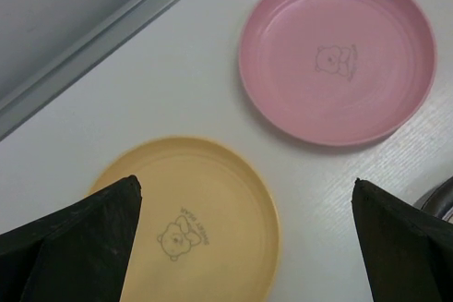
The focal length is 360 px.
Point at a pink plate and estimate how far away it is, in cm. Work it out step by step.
Pixel: (338, 50)
Endpoints: (252, 13), (423, 99)
Apparent size = √((423 − 252)² + (99 − 13)²) = 191 px
Actual size ≈ 19.7 cm
Depth = focal length × actual size / apparent size = 360 × 19.7 / 191 = 37.1 cm
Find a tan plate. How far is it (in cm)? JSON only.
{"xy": [204, 259], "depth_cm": 34.4}
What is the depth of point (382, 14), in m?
0.39
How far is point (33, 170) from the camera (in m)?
0.39
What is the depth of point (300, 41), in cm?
39.2
